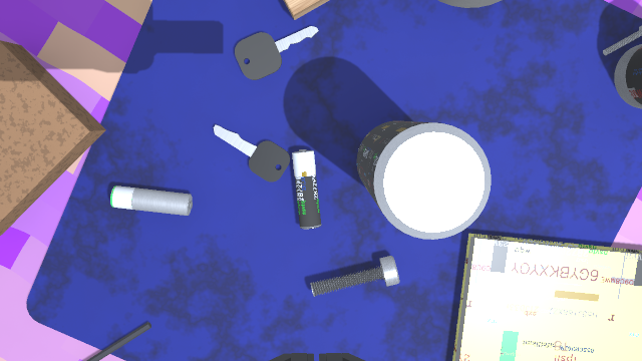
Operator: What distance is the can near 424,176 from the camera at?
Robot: I'd say 27.0 centimetres.
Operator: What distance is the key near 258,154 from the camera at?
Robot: I'd say 39.9 centimetres.
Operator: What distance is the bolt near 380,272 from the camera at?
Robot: I'd say 39.8 centimetres.
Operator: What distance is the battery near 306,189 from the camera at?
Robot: I'd say 39.1 centimetres.
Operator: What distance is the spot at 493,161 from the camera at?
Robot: I'd say 40.3 centimetres.
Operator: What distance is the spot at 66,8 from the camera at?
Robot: I'd say 39.4 centimetres.
